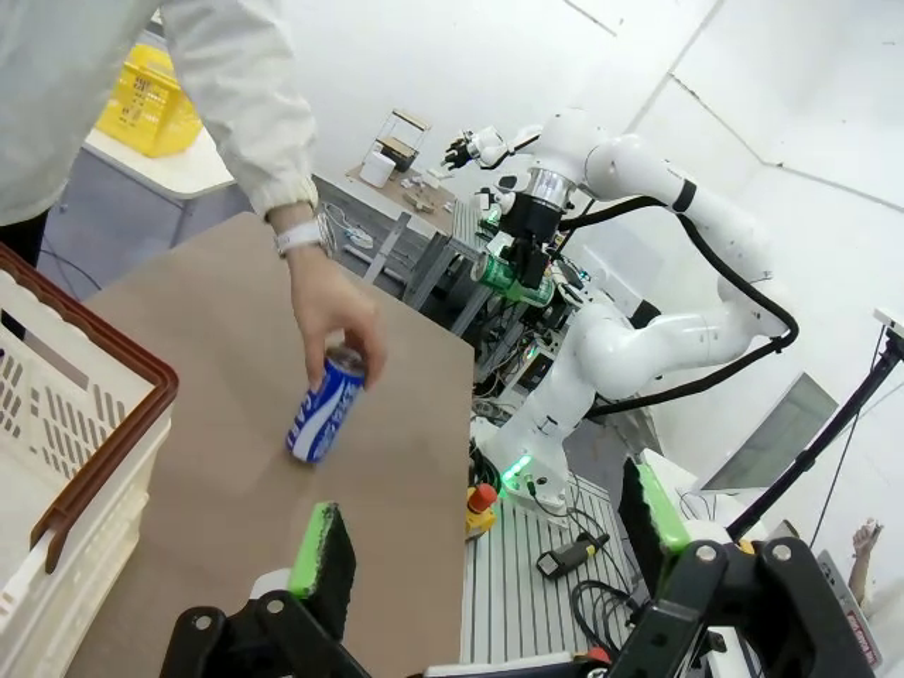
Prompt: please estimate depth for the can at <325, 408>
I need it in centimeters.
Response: 53.2 centimeters

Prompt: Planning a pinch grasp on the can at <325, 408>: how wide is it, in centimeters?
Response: 4.7 centimeters

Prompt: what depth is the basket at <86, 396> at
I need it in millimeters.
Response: 299 millimeters

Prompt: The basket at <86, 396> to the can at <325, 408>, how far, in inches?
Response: 10.5 inches

